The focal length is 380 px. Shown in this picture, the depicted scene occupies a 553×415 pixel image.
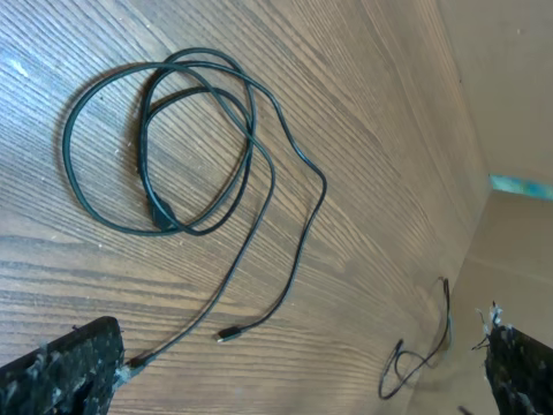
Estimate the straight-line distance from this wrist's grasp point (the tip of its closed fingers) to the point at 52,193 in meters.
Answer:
0.24

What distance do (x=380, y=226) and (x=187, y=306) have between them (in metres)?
0.35

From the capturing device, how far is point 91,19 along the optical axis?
10.16 inches

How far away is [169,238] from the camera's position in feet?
1.10

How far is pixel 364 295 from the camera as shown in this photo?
607mm

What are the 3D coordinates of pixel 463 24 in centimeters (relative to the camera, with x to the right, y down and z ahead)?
(30.6, -29.9, 58.3)

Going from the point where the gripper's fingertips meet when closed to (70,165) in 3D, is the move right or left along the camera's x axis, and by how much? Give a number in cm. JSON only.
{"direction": "left", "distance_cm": 14.8}

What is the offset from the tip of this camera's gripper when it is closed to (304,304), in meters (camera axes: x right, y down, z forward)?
(0.031, 0.096, 0.403)

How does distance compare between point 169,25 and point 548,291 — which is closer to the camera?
point 169,25

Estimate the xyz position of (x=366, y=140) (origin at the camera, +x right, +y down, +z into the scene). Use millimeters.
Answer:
(127, -94, 513)

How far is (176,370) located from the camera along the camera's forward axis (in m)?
0.37

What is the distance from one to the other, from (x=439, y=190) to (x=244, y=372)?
0.52m

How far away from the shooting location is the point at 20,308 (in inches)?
10.59

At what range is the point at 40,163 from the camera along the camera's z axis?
0.26m

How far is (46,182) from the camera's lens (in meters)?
0.26

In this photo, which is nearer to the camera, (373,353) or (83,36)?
(83,36)

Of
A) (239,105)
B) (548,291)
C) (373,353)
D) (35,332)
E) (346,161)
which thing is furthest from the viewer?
(548,291)

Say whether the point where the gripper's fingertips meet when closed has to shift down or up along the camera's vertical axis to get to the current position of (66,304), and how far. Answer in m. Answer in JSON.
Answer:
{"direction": "down", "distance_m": 0.038}

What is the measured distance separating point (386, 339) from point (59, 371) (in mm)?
720

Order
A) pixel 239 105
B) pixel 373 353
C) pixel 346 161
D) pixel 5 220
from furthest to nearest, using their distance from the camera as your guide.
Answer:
pixel 373 353
pixel 346 161
pixel 239 105
pixel 5 220

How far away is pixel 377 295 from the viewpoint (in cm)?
64.1

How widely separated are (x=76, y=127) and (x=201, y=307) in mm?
198

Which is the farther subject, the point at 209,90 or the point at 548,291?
the point at 548,291

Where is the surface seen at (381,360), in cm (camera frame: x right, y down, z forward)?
(20.8, 30.1, 71.9)

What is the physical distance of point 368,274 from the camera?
601 millimetres

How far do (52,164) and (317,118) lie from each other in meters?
0.27

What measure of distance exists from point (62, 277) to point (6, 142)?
99mm
